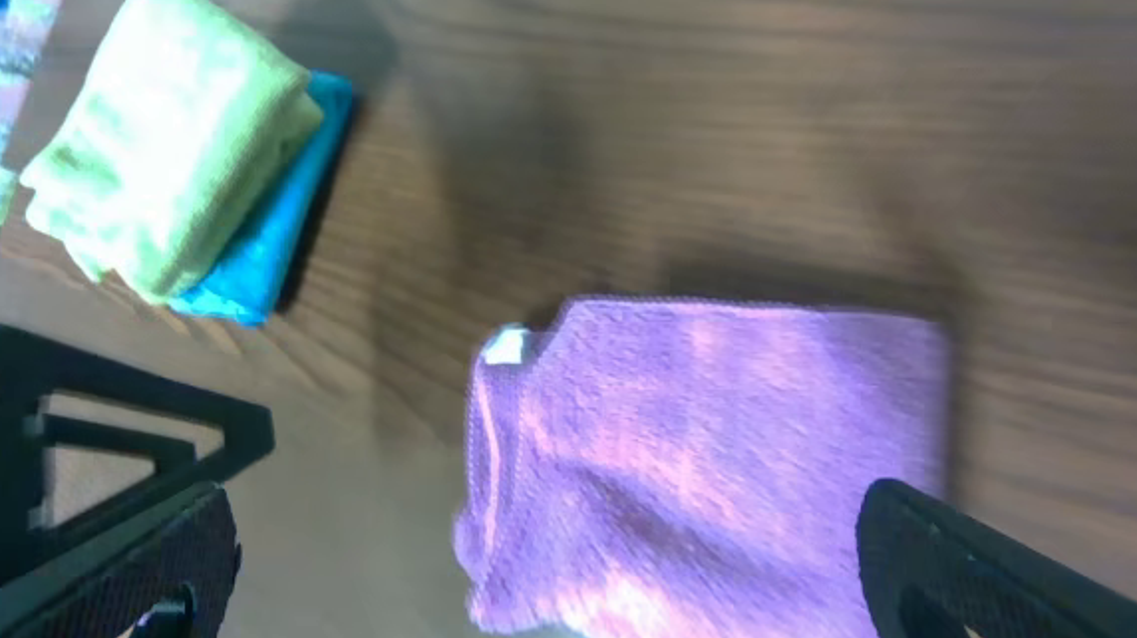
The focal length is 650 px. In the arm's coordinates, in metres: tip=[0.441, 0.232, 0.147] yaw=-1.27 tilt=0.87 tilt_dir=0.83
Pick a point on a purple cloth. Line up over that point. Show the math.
Purple cloth: at (686, 436)
Where the gripper would land: (735, 510)
Gap right in the image ≈ -0.013 m
Gap up in the image ≈ 0.022 m
Image right, in the arm's axes = (cos(yaw), sin(yaw)) = (cos(-1.27), sin(-1.27)) = (0.296, -0.955)
Image up, in the arm's axes = (-sin(yaw), cos(yaw)) = (0.955, 0.296)
Move = gap right · image right + gap up · image up = -0.013 · (0.296, -0.955) + 0.022 · (0.955, 0.296) = (0.017, 0.019) m
New position = tip + move = (0.441, 0.232) + (0.017, 0.019) = (0.458, 0.251) m
Distance to move = √(0.017² + 0.019²) = 0.025 m
Lined up before the move (within 0.02 m)? 0.025 ≥ 0.02, so no
